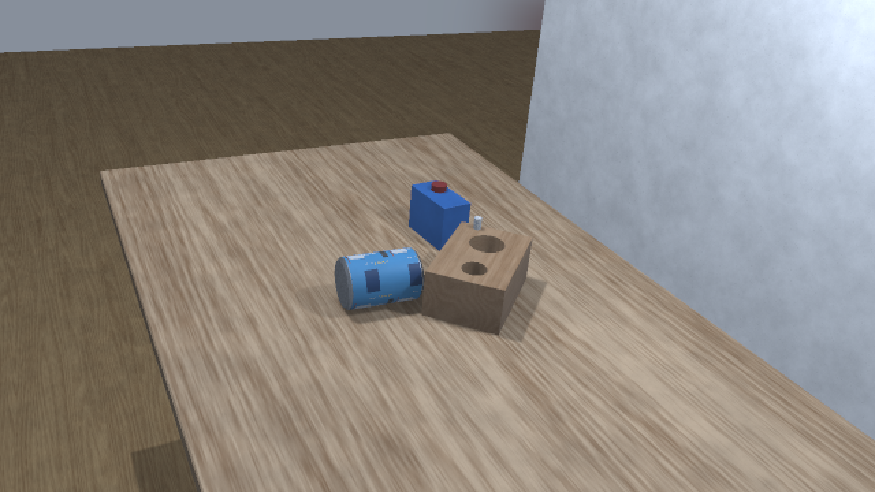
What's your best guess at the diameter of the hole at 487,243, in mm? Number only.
53

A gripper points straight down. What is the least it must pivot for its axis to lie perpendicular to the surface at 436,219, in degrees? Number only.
89

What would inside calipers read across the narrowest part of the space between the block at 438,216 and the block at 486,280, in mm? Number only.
38

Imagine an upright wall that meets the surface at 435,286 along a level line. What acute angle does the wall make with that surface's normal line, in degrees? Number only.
90

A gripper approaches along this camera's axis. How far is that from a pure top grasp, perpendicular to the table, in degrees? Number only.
61

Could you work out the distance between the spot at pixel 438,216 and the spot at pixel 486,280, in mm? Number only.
221

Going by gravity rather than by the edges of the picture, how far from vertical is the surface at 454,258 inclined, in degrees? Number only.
89

